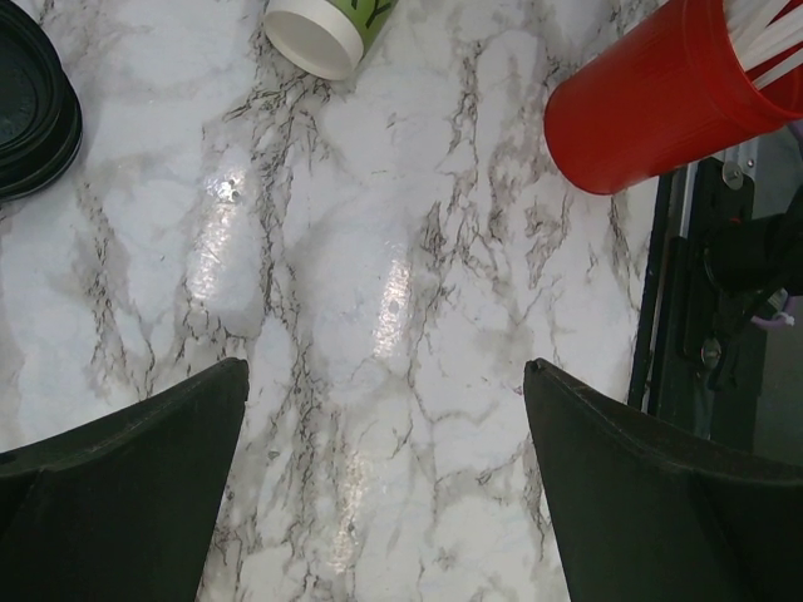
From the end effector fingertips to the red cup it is 27.8 centimetres.
